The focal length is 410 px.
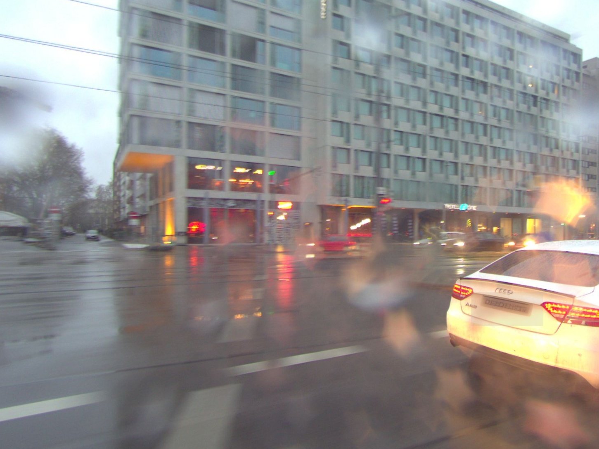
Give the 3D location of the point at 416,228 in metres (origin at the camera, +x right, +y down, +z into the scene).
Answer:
(15.19, 0.54, 52.21)

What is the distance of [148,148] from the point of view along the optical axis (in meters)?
37.5

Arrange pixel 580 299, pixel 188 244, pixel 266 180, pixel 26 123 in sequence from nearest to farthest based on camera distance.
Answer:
pixel 580 299, pixel 26 123, pixel 188 244, pixel 266 180

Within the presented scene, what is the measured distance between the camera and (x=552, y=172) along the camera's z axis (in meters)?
13.3

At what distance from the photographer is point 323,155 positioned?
144 ft

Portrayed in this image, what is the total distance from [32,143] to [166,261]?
489 inches

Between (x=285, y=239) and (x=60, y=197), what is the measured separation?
21168mm

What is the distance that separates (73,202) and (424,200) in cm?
3810

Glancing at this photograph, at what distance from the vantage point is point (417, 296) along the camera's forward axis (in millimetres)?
3854

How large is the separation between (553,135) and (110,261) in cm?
3115

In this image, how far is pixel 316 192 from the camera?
45.2 meters

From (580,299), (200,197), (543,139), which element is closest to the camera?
(580,299)

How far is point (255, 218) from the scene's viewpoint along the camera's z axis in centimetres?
3909

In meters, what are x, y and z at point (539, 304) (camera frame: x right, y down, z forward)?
(1.83, 0.59, 3.04)

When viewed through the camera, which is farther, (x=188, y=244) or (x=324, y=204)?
(x=324, y=204)

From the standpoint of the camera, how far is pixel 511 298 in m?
3.17

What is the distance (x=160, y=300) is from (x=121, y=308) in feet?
9.57

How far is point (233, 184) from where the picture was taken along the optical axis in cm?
4129

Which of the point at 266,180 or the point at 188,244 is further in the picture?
the point at 266,180

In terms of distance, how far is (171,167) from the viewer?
4325 centimetres

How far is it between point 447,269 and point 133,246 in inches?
1311

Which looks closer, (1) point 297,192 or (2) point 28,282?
(2) point 28,282

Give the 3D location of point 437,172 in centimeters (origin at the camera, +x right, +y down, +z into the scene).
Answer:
(1778, -640, 5176)
